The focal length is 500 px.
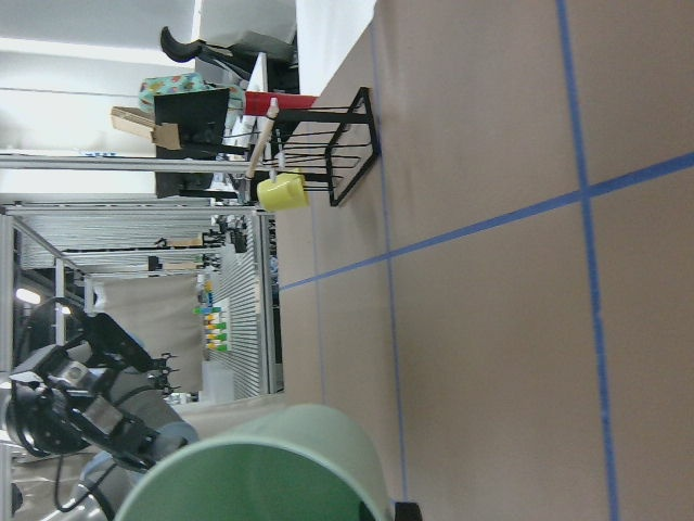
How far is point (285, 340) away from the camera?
149.9 centimetres

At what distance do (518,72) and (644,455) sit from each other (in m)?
0.363

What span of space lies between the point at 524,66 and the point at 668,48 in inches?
6.09

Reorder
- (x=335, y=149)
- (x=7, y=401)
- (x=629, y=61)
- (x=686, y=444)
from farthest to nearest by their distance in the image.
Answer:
(x=335, y=149), (x=7, y=401), (x=629, y=61), (x=686, y=444)

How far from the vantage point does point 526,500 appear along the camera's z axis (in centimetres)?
51.7

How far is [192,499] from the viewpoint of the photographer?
17.6 centimetres

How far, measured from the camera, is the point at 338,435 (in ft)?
0.556

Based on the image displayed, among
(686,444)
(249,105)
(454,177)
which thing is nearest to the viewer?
(686,444)

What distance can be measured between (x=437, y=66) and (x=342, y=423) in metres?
0.567

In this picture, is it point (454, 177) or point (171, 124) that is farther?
point (171, 124)

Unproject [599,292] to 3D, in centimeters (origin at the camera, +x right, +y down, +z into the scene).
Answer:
(21.2, 2.9, 42.1)

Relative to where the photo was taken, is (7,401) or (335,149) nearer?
(7,401)

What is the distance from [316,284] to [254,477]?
994 millimetres

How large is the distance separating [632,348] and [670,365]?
0.105 feet

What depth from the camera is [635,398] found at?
0.392 m

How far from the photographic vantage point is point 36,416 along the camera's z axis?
1.500 feet

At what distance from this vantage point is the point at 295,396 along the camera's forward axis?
4.628 feet

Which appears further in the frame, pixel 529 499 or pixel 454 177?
pixel 454 177

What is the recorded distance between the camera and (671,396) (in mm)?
363

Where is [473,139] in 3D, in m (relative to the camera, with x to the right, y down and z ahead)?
(0.146, -0.138, 0.578)

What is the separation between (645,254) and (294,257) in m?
1.065

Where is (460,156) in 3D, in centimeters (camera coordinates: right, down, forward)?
(13.7, -12.3, 60.6)

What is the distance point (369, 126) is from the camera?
839 millimetres
